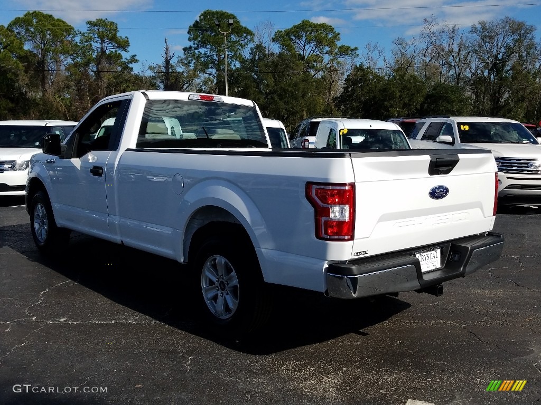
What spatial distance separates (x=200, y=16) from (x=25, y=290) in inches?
2760

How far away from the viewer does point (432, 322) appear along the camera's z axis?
4.80 m

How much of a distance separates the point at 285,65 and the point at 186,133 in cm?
4660

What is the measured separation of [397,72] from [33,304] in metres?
42.6

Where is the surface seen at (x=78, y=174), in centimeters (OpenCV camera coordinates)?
(-211, -31, 607)

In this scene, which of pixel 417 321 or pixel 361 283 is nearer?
pixel 361 283

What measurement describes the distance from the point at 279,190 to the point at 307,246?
430 mm

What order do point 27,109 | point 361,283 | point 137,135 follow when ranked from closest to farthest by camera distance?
1. point 361,283
2. point 137,135
3. point 27,109

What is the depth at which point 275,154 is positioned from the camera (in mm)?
3949

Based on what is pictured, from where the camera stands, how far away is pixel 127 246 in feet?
18.0

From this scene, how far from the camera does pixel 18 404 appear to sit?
338 centimetres

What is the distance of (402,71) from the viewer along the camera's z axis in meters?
45.7

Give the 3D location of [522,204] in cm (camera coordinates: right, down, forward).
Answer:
(508, 4, 1114)

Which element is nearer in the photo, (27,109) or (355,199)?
(355,199)

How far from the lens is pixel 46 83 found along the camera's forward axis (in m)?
59.8

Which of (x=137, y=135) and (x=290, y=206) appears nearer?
(x=290, y=206)

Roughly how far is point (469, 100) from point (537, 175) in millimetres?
33932

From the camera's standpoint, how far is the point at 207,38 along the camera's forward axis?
68.4 m

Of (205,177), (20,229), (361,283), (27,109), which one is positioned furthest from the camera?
(27,109)

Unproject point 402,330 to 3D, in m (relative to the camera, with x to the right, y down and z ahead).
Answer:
(1.10, 1.07, 4.62)

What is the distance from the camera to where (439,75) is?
184 feet

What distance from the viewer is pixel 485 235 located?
15.2 ft

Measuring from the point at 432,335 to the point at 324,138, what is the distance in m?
8.04
